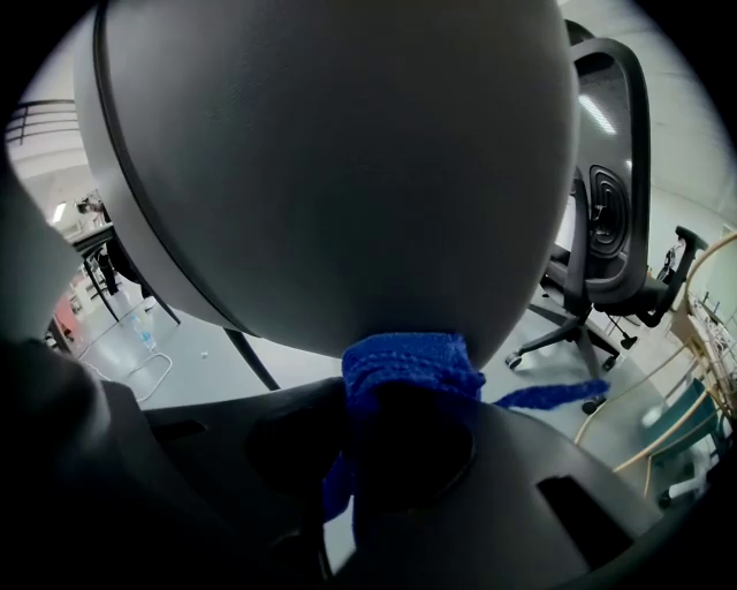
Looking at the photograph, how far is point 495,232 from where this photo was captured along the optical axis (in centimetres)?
13.5

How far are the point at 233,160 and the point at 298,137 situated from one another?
74mm

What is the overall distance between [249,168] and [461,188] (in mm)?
194

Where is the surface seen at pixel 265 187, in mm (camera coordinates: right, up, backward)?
(-97, 98, -131)

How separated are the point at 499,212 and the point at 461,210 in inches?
1.53

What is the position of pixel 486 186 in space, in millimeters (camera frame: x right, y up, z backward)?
(102, 95, -123)

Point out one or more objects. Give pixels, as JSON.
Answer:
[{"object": "blue cloth", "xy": [409, 363]}]

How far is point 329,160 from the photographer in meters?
0.123

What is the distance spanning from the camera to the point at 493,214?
130mm

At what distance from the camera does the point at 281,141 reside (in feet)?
0.386

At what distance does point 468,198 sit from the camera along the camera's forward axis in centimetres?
12.8

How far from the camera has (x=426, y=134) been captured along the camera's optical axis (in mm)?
115

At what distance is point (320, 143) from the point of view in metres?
0.119

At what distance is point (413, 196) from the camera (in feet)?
0.424

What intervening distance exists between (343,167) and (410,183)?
0.056m
